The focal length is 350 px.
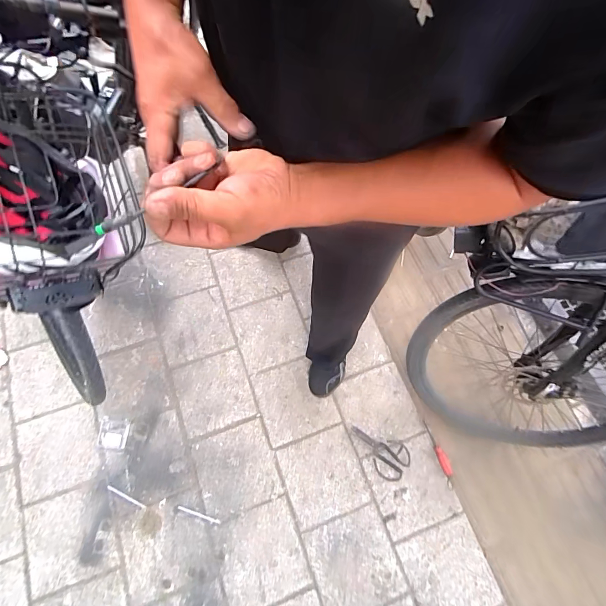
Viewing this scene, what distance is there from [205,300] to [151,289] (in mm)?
205

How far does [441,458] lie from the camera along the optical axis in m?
1.117

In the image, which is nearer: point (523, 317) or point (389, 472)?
point (389, 472)

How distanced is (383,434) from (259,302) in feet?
2.044

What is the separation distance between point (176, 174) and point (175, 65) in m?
0.115

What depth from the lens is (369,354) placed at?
4.061 ft

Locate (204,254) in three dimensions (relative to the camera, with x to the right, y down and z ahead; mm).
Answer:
(-381, -187, 1349)

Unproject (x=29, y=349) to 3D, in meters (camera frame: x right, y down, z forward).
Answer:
(-0.919, 0.155, 1.176)

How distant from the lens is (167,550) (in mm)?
1000

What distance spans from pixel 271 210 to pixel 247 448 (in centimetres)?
98.0

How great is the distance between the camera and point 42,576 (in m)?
0.951

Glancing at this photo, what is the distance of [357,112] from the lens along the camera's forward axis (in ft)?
0.867

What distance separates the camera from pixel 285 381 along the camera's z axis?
1.193m

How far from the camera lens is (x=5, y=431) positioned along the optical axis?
109.0 cm

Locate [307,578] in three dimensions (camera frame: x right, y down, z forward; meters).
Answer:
(0.013, 0.776, 0.989)

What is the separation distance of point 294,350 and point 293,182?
948mm

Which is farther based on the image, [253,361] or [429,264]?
[429,264]

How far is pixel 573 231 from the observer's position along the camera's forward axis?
1.903 feet

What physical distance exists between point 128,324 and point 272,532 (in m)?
0.825

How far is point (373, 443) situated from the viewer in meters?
1.129

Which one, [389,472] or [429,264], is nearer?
[389,472]
